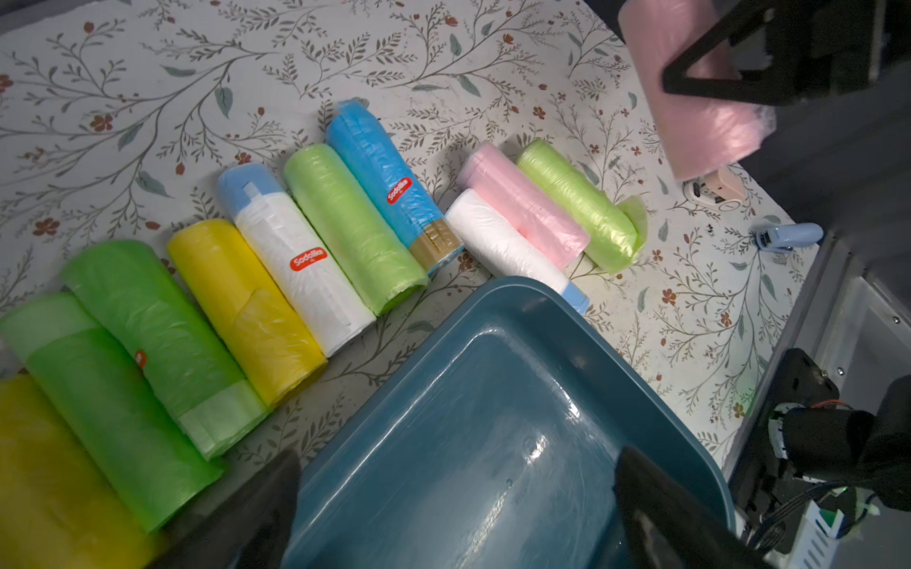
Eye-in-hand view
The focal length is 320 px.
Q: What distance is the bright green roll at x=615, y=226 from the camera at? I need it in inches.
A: Approx. 11.9 inches
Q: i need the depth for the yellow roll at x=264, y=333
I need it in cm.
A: Approx. 21.3 centimeters
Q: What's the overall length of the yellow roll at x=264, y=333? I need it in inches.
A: Approx. 5.0 inches
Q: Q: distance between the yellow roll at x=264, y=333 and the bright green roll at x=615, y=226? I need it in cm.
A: Approx. 30.5 centimeters
